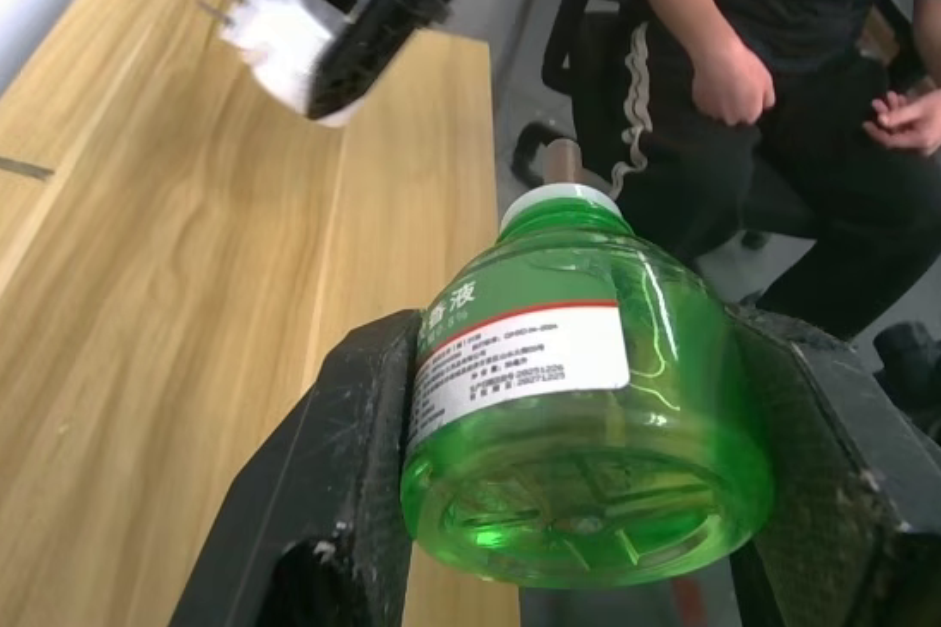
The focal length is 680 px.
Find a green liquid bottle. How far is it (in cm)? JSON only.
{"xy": [586, 435], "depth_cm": 6.6}
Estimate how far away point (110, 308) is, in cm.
33.5
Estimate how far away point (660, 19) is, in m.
0.889
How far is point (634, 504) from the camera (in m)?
0.076
